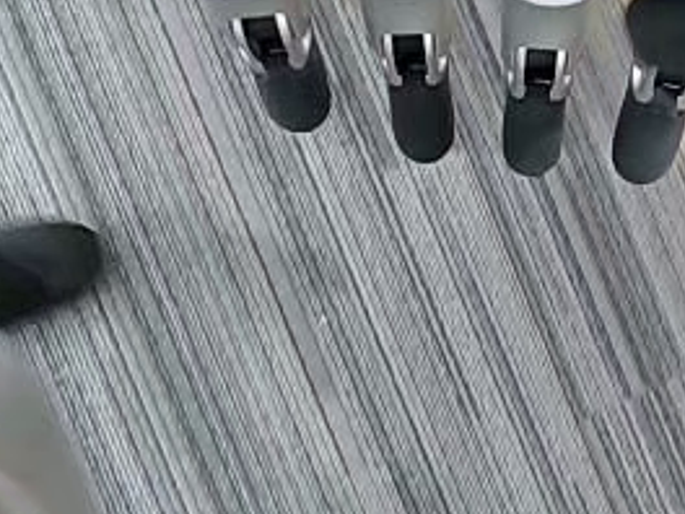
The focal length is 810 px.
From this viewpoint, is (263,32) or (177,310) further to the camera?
(177,310)

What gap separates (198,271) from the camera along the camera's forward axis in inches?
24.48

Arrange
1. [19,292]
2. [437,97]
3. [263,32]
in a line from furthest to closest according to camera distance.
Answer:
[19,292] > [437,97] > [263,32]

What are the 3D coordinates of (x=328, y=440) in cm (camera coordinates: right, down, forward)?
(-1.1, 13.7, 60.8)

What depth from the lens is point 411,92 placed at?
7.10 inches

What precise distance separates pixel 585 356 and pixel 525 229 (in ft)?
0.39

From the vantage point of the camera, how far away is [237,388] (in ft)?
1.99

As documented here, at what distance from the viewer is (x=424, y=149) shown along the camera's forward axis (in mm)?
199

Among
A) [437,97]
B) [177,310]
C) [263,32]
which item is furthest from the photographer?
[177,310]

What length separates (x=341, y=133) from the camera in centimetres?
66.4

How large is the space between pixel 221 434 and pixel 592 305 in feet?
1.05

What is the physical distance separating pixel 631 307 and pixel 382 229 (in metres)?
0.23

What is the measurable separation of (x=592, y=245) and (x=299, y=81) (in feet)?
1.84

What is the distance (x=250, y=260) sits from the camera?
2.066 ft

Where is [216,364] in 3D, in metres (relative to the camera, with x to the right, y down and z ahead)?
(-0.089, 0.079, 0.609)

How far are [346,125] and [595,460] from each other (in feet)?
1.11

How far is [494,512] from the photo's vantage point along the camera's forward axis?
2.020 ft

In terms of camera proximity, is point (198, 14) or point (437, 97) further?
point (198, 14)

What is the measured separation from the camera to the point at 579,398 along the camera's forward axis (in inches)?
25.57

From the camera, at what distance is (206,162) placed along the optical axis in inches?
25.22

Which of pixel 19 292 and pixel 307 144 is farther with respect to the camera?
pixel 307 144

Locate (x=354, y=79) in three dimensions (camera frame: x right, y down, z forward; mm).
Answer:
(12, -140, 675)

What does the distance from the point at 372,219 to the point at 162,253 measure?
0.517 feet
